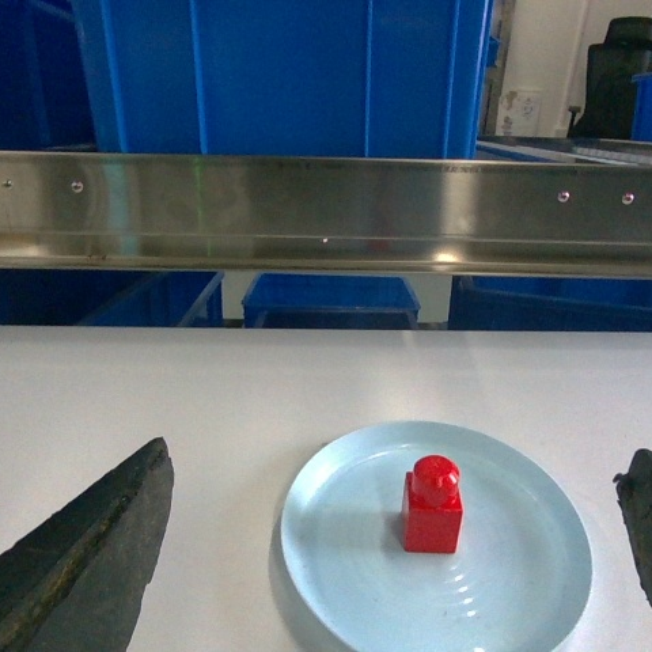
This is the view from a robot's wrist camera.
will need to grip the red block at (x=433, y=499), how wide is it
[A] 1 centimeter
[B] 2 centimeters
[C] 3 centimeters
[C]
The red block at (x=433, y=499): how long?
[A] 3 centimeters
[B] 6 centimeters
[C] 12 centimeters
[B]
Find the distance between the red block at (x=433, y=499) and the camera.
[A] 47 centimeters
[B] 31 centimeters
[B]
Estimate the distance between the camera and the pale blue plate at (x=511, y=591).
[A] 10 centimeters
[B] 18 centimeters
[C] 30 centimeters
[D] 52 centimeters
[C]
